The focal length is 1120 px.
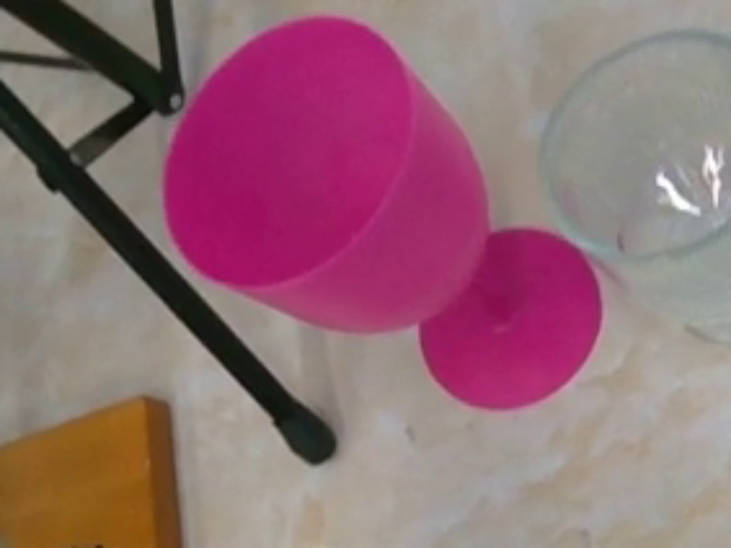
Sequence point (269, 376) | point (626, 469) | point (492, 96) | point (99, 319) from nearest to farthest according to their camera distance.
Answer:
point (626, 469) → point (269, 376) → point (492, 96) → point (99, 319)

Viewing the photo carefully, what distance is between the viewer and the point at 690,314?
0.367 meters

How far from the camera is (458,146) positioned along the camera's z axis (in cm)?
33.1

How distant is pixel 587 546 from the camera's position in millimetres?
410

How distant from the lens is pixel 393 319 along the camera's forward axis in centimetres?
34.1

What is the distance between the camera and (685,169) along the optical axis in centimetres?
37.1

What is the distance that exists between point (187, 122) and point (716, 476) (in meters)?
0.217

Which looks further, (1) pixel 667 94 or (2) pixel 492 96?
(2) pixel 492 96

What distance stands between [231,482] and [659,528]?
0.619 feet

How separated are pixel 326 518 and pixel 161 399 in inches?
4.17

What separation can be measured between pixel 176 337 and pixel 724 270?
0.930 ft

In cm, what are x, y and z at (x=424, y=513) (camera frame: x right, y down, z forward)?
(2.3, 9.6, 44.5)

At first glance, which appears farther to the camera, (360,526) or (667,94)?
(360,526)

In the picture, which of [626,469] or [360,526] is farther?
[360,526]

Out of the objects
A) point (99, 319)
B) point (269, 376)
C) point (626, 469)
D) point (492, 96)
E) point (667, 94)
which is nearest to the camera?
point (667, 94)

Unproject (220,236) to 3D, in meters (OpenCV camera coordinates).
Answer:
(-0.045, -0.011, 0.340)

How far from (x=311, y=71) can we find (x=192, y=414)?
0.729 feet

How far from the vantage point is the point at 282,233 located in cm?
36.2

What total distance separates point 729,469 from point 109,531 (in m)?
0.265

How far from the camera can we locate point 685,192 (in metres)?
0.378

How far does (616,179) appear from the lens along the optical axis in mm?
364

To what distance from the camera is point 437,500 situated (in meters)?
0.444

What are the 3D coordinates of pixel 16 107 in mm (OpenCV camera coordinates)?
(-126, -60, 400)
